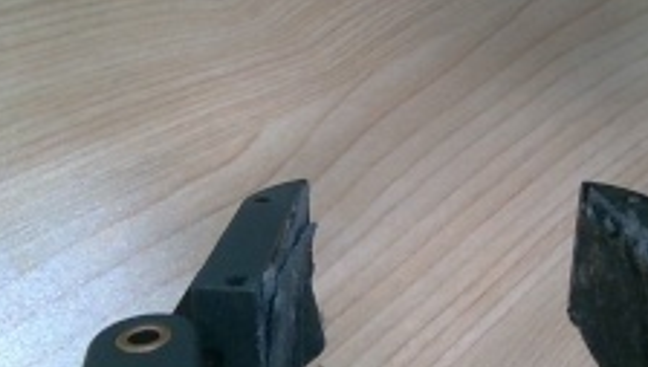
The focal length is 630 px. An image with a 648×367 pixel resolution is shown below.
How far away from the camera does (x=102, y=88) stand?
0.163 meters

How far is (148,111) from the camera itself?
0.163 metres

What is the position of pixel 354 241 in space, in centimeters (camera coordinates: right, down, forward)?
(0.8, 1.5, 16.5)

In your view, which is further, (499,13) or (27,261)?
(499,13)

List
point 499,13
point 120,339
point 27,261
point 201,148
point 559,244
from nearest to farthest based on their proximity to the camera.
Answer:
point 120,339 → point 27,261 → point 201,148 → point 559,244 → point 499,13

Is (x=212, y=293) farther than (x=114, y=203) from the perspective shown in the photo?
No

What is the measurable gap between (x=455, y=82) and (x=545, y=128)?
0.034 meters

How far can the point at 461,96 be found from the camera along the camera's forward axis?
0.645 feet

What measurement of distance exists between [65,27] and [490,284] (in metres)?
0.130

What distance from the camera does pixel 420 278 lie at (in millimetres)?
166

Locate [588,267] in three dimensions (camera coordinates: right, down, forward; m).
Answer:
(0.044, 0.014, 0.101)

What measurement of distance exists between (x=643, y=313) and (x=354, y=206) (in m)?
0.096

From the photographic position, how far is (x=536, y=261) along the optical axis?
7.05 inches

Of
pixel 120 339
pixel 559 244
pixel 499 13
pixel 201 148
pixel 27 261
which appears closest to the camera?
pixel 120 339

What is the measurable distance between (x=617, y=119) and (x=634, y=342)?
0.150m

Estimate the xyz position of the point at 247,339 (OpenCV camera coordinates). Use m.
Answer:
(-0.009, 0.019, 0.076)

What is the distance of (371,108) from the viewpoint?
7.26 inches

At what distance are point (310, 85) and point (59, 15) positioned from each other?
0.217 ft

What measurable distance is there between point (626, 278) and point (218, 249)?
0.190ft

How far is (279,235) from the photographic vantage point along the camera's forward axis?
0.090 metres

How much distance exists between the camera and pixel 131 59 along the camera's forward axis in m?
0.168

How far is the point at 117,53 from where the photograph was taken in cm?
16.8

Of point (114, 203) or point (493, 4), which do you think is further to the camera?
point (493, 4)
